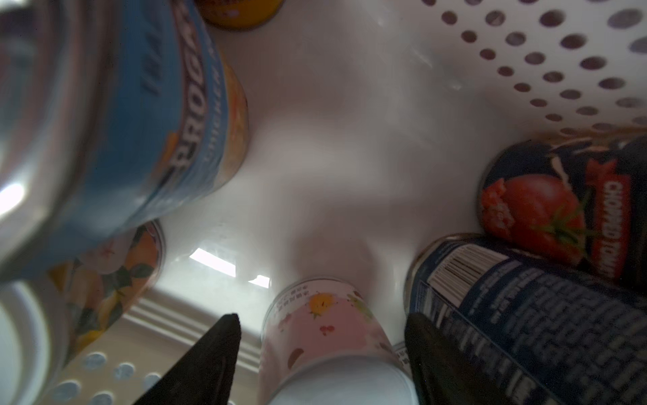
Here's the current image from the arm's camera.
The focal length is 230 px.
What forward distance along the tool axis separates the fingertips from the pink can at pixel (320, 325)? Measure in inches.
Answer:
0.4 inches from the fingertips.
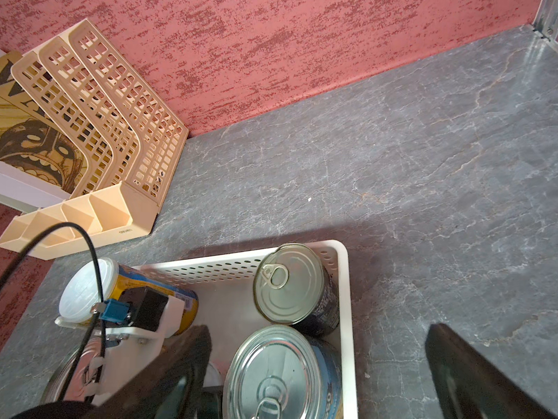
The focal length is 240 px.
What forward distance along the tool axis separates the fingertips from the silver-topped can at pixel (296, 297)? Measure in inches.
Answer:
3.9 inches from the fingertips.
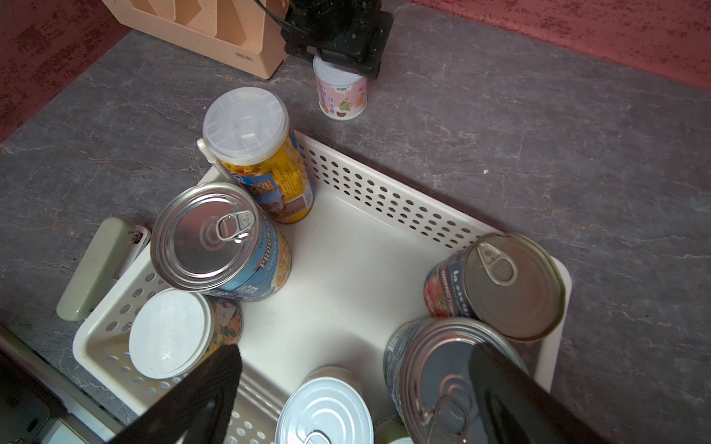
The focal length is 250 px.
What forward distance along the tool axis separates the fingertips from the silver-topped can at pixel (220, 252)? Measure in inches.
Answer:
4.0 inches from the fingertips.
